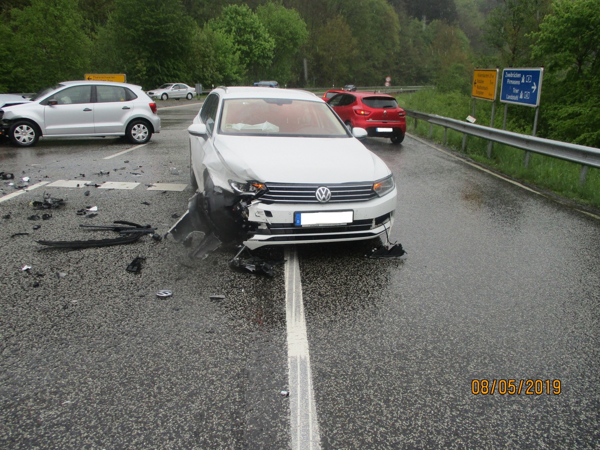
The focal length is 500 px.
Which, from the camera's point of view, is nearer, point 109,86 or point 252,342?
point 252,342

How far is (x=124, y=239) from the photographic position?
18.7 ft

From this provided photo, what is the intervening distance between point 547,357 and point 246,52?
82011 mm

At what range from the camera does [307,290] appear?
4.49m

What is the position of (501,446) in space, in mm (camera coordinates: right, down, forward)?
(1037, 1137, 2572)

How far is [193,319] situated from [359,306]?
1357 mm

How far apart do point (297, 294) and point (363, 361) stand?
1.21 metres

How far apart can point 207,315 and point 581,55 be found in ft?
88.5

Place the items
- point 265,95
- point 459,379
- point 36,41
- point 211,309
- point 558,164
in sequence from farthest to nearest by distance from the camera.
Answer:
point 36,41 > point 558,164 > point 265,95 > point 211,309 > point 459,379

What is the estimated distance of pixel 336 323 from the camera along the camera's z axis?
3.87 meters

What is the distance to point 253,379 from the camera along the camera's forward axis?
10.1 ft

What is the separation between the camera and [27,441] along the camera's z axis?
2506 millimetres

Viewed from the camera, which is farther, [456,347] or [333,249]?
[333,249]

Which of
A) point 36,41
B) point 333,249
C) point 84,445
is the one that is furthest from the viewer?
point 36,41

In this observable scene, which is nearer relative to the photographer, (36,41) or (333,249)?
(333,249)

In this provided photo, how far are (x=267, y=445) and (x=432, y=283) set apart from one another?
104 inches

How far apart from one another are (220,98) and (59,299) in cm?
397

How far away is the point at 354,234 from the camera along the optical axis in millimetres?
5027

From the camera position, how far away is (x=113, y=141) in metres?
14.8

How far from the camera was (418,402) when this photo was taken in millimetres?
2893

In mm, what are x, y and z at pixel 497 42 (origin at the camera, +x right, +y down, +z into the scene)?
(17441, -16074, 44156)

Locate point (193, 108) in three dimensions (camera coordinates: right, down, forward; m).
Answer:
(-7.31, -7.99, 34.28)

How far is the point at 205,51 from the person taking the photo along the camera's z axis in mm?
63062
